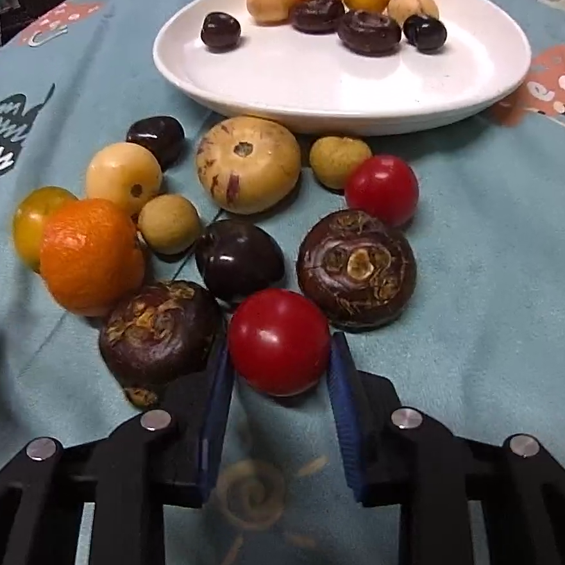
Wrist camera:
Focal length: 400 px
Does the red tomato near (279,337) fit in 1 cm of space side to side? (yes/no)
No.
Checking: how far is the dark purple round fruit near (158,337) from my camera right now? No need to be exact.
The dark purple round fruit near (158,337) sits about 12 cm away.
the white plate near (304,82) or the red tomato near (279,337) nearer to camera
Should be the red tomato.
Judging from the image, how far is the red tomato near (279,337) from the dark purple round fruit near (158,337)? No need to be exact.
4 cm
